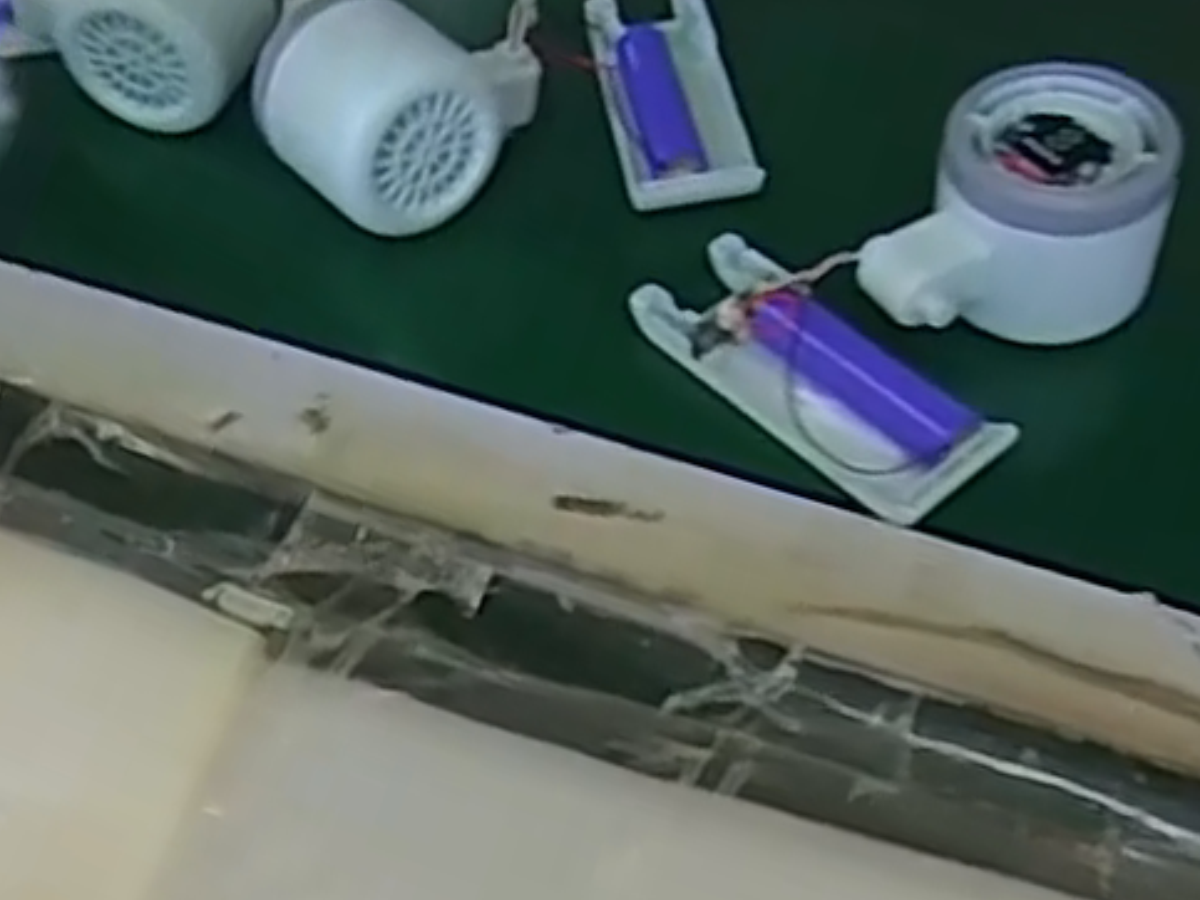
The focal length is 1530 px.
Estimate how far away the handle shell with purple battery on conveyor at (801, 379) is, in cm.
39.5
